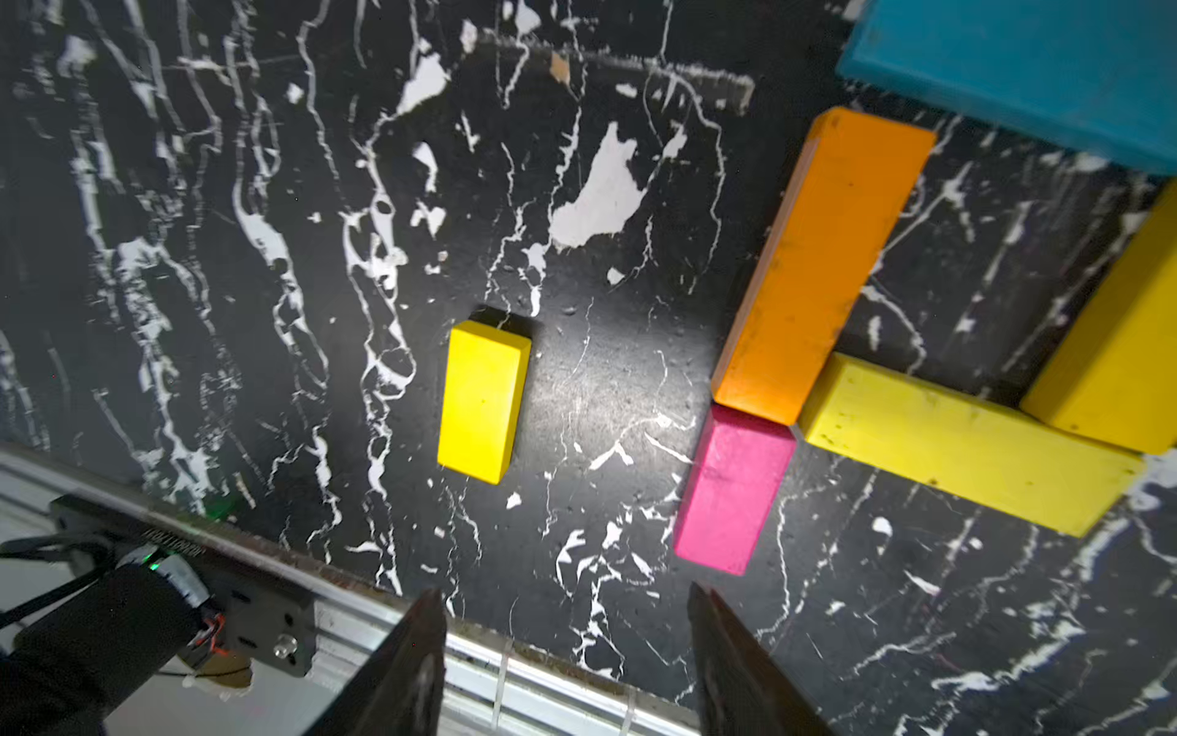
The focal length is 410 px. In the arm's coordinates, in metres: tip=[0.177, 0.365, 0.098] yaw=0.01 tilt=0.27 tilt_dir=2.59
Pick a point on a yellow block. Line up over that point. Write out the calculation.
Yellow block: at (966, 446)
Spot straight below the gripper: (621, 433)
Offset right in the picture ≈ 0.113 m
Offset up in the picture ≈ 0.016 m, after correcting for the viewing angle (in raw pixels, the point is below the landing spot)
Picture right, in the arm's axes = (cos(yaw), sin(yaw)) = (cos(0.01), sin(0.01)) = (1.000, 0.010)
Picture up, in the arm's axes = (-sin(yaw), cos(yaw)) = (-0.010, 1.000)
Move = offset right × picture right + offset up × picture up = 0.113 × (1.000, 0.010) + 0.016 × (-0.010, 1.000) = (0.113, 0.017) m
Goal = tip + move = (0.177, 0.365) + (0.113, 0.017) = (0.290, 0.382) m
Distance to move = √(0.113² + 0.017²) = 0.114 m
Already lined up (within 0.02 m)? 0.114 ≥ 0.02, so no
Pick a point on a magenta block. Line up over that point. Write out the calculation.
Magenta block: at (745, 446)
Spot straight below the gripper: (621, 433)
Offset right in the picture ≈ 0.047 m
Offset up in the picture ≈ 0.009 m, after correcting for the viewing angle (in raw pixels, the point is below the landing spot)
Picture right, in the arm's axes = (cos(yaw), sin(yaw)) = (cos(0.01), sin(0.01)) = (1.000, 0.010)
Picture up, in the arm's axes = (-sin(yaw), cos(yaw)) = (-0.010, 1.000)
Move = offset right × picture right + offset up × picture up = 0.047 × (1.000, 0.010) + 0.009 × (-0.010, 1.000) = (0.047, 0.009) m
Goal = tip + move = (0.177, 0.365) + (0.047, 0.009) = (0.224, 0.374) m
Distance to move = √(0.047² + 0.009²) = 0.048 m
Already lined up (within 0.02 m)? 0.048 ≥ 0.02, so no
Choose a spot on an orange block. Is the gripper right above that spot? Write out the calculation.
Orange block: at (864, 154)
Spot straight below the gripper: (621, 433)
Offset right in the picture ≈ 0.067 m
Offset up in the picture ≈ 0.096 m
Picture right, in the arm's axes = (cos(yaw), sin(yaw)) = (cos(0.01), sin(0.01)) = (1.000, 0.010)
Picture up, in the arm's axes = (-sin(yaw), cos(yaw)) = (-0.010, 1.000)
Move = offset right × picture right + offset up × picture up = 0.067 × (1.000, 0.010) + 0.096 × (-0.010, 1.000) = (0.066, 0.097) m
Goal = tip + move = (0.177, 0.365) + (0.066, 0.097) = (0.243, 0.462) m
Distance to move = √(0.066² + 0.097²) = 0.117 m
Lined up (within 0.02 m)? 0.117 ≥ 0.02, so no
